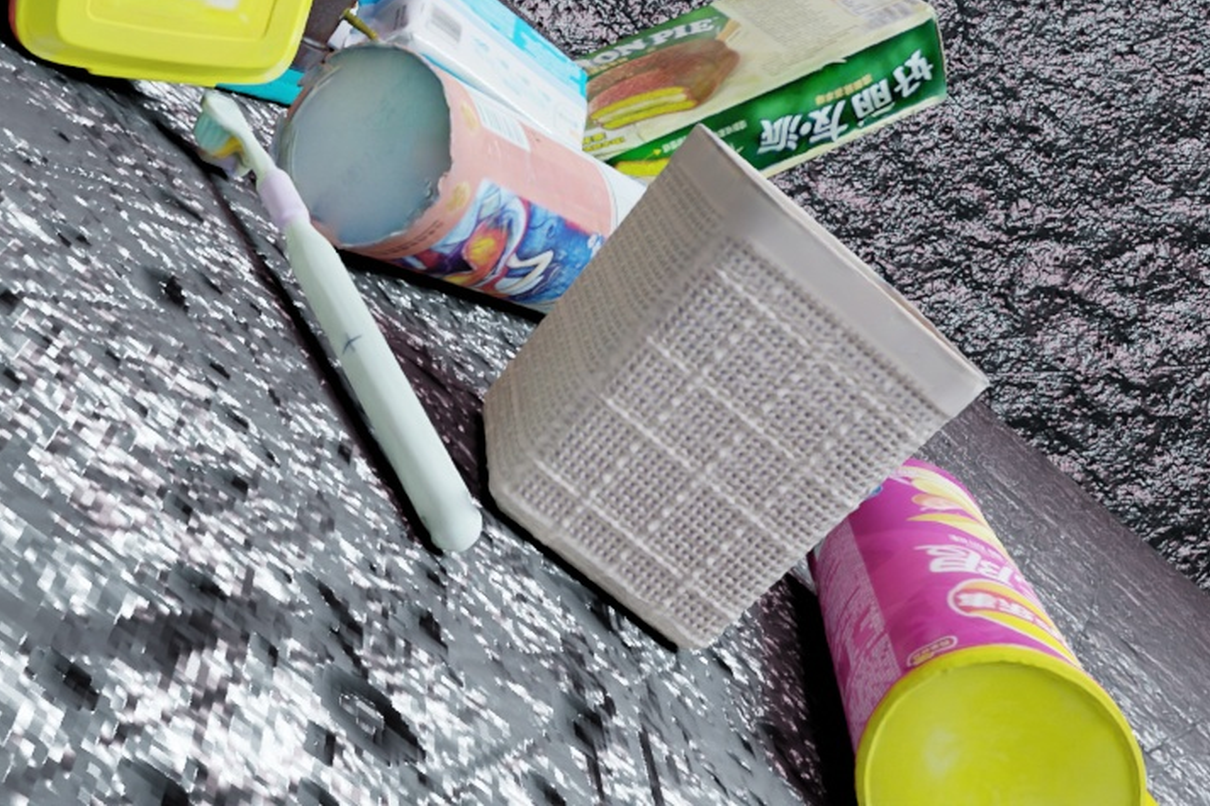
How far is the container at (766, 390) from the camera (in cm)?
44.1
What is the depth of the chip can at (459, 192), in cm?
58.7
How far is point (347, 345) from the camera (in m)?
0.414
